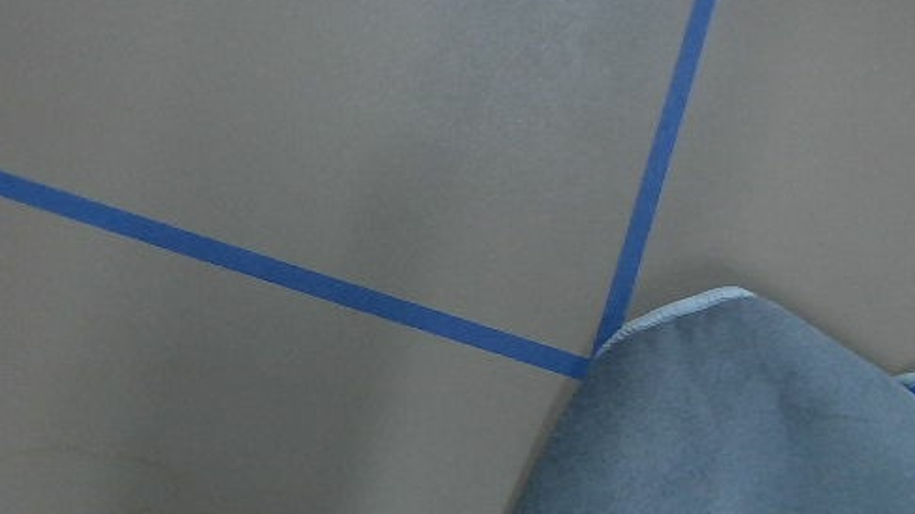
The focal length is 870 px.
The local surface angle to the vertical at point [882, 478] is 66 degrees.
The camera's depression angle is 82 degrees.
